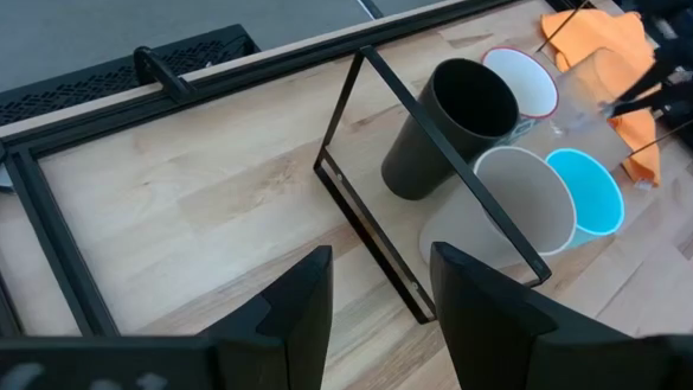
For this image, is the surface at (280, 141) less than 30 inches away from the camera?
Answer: yep
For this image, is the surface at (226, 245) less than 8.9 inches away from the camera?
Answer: nope
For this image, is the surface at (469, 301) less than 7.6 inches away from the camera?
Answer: yep
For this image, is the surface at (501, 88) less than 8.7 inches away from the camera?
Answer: nope
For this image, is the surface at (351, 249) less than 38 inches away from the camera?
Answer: yep
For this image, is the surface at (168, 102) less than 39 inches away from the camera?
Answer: yep
